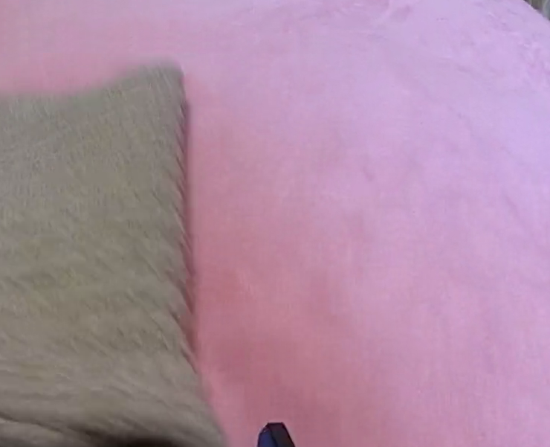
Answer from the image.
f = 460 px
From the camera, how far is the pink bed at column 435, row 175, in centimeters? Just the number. 18.9
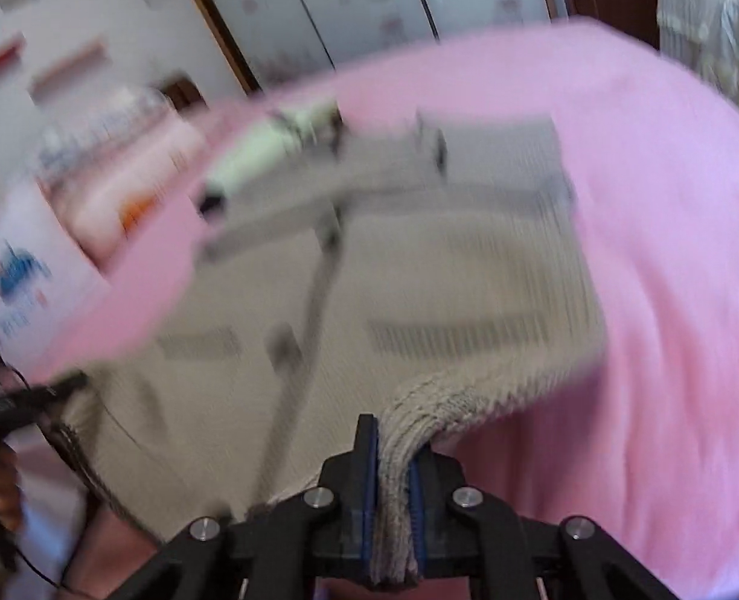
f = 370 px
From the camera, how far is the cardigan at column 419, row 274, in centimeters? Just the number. 29.9
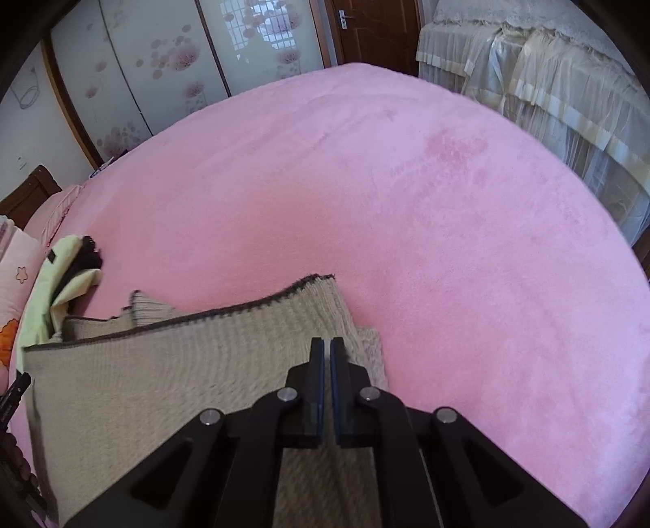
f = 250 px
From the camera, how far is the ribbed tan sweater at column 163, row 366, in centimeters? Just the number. 15.0
